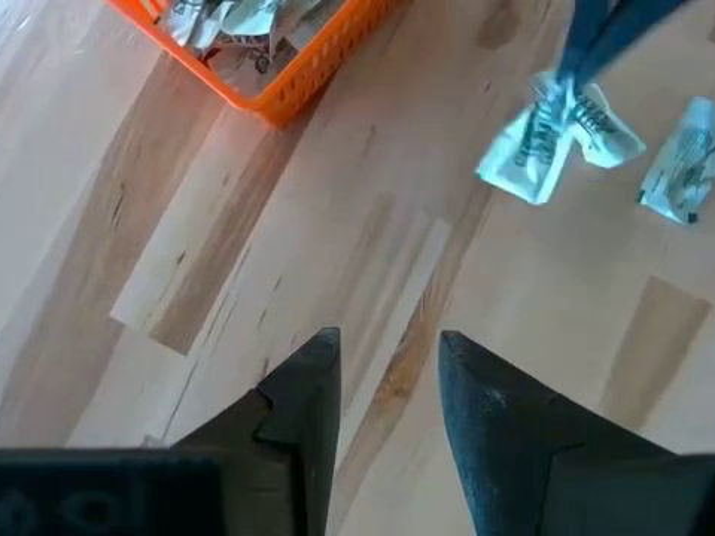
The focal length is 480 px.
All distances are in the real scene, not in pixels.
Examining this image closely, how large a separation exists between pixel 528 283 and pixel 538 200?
0.040m

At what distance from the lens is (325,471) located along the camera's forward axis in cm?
9.4

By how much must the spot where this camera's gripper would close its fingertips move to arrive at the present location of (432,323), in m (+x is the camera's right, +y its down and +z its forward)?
(0.027, 0.006, 0.119)

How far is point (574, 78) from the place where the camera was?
0.196 metres

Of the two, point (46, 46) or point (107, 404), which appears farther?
point (46, 46)

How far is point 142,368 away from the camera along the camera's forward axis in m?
0.228

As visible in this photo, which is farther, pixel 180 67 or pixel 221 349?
pixel 180 67

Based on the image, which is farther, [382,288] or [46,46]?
[46,46]

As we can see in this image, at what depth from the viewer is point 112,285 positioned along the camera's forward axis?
23.4 centimetres

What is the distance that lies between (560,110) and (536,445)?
0.583 feet

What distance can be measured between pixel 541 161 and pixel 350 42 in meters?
0.108

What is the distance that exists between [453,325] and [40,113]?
0.777 feet

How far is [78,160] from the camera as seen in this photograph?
0.799ft

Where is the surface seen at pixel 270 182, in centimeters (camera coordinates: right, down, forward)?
(-4.3, -4.3, 24.0)

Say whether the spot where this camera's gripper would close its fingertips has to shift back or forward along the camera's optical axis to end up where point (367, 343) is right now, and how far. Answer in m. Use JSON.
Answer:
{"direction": "forward", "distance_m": 0.118}

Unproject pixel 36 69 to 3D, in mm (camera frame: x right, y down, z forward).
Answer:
(-170, -105, 251)

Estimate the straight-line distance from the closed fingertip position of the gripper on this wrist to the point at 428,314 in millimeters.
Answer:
122

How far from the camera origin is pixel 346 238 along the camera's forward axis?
235 millimetres

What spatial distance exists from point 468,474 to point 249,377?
153 mm

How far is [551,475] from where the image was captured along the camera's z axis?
6.2 centimetres

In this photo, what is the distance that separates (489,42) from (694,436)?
214 millimetres

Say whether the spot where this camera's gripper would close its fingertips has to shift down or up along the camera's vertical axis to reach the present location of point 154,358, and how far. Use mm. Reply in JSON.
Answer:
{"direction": "down", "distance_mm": 23}

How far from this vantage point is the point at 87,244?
9.33 inches

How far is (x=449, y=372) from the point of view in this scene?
0.103m

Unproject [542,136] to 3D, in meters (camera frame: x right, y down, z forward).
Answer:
(0.080, -0.057, 0.208)
